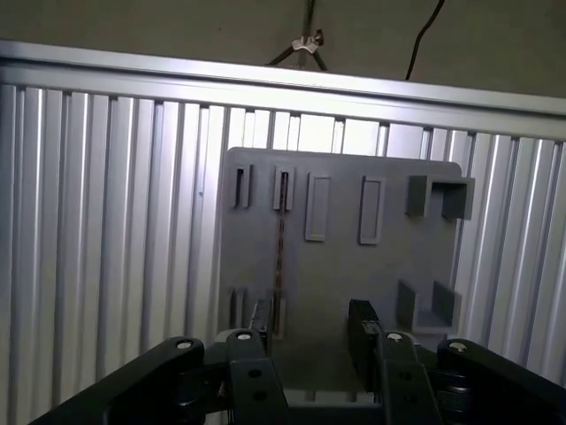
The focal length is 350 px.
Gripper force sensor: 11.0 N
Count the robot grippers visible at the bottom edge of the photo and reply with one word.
One

The grey holder tray at [336, 266] and pixel [13, 19]: which one is nearer to the camera? Reply in plain English.
The grey holder tray at [336, 266] is nearer.

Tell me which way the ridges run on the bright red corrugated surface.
It's silver, not red; they run lengthwise, roughly up and down

Tell me the distance from the viewpoint to pixel [2, 110]. Answer in cm. Reply in plain English.
That's 30 centimeters.

Next, the distance between the grey holder tray at [336, 266] and pixel [223, 33]. Answer in cm. Reply in plain English.
Approximately 95 centimeters.

Say whether pixel [279, 401] sits closer to the lens than pixel [485, 90] does.
yep

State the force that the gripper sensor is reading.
11.0 N

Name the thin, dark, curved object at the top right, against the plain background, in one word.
Cable

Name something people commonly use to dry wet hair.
A towel or hair dryer

